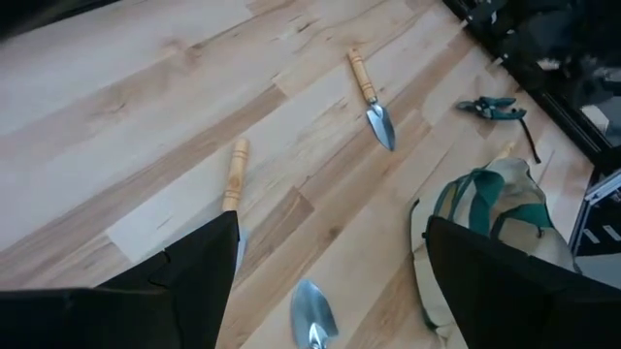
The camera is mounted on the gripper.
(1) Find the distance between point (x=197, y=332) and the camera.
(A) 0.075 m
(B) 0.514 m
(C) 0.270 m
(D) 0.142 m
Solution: A
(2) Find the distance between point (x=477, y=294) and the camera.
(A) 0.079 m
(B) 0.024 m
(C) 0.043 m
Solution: A
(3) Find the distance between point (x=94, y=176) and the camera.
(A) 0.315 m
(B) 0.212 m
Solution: A
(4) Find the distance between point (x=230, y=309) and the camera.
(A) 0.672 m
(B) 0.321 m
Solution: B
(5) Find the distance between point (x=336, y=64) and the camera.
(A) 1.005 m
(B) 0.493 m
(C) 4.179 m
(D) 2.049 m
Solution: B
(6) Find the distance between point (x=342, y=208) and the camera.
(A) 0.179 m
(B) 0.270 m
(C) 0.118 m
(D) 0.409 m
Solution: D
